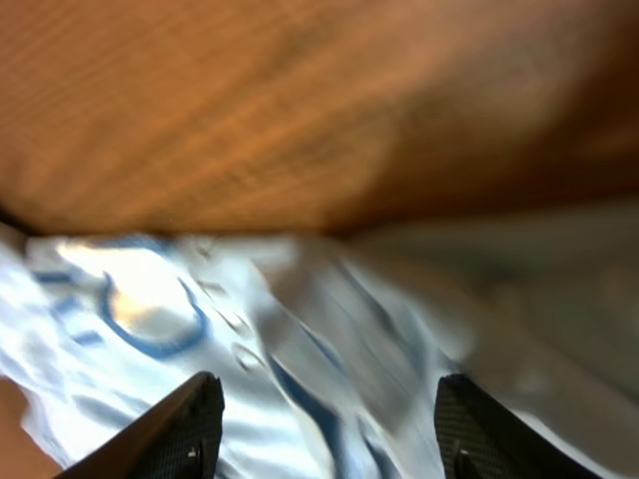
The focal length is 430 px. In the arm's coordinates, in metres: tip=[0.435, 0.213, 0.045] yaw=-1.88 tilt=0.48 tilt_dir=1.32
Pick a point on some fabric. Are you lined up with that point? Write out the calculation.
Fabric: at (329, 326)
Going straight down, the gripper lands at: (389, 304)
Error right in the image ≈ -0.019 m
Error up in the image ≈ -0.013 m
Image right, in the arm's axes = (cos(yaw), sin(yaw)) = (cos(-1.88), sin(-1.88)) = (-0.304, -0.953)
Image up, in the arm's axes = (-sin(yaw), cos(yaw)) = (0.953, -0.304)
Move = error right × image right + error up × image up = -0.019 × (-0.304, -0.953) + (-0.013) × (0.953, -0.304) = (-0.007, 0.022) m
Target = tip + move = (0.435, 0.213) + (-0.007, 0.022) = (0.428, 0.235) m
Distance to move = √((-0.007)² + 0.022²) = 0.023 m
Lined up (within 0.02 m)? 0.023 ≥ 0.02, so no
